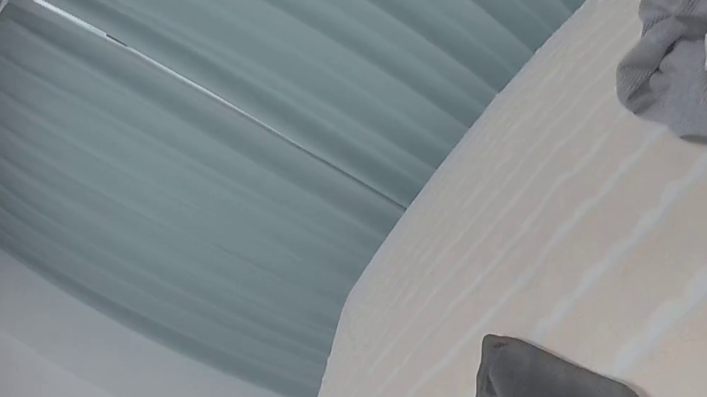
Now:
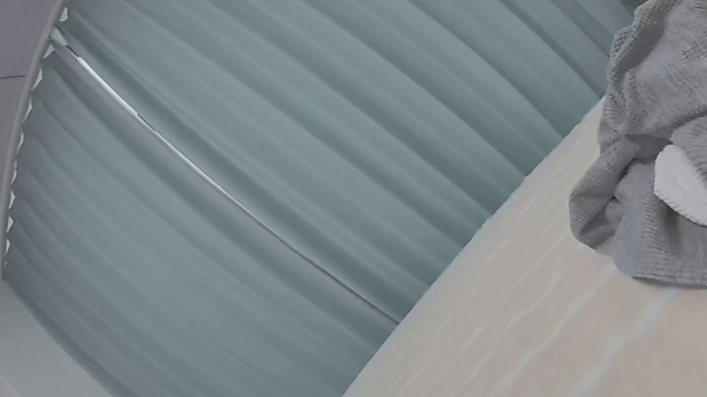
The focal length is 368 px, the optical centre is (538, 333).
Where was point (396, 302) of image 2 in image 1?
[400, 186]
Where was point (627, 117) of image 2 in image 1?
[681, 0]
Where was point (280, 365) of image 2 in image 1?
[288, 262]
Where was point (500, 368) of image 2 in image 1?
[555, 221]
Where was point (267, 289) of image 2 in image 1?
[267, 187]
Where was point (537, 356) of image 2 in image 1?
[595, 206]
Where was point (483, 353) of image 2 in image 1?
[532, 212]
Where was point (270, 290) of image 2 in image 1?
[271, 188]
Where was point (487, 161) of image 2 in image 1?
[488, 34]
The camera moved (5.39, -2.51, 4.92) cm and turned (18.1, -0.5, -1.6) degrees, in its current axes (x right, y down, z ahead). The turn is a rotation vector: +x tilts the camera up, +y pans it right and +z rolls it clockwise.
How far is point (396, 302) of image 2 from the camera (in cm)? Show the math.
Match in image 1: (400, 186)
Lens distortion: too large to triangulate
Depth by eye ≈ 146.0 cm
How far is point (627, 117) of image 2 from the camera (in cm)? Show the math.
Match in image 1: (681, 0)
Lens distortion: too large to triangulate
Depth by eye ≈ 21.1 cm
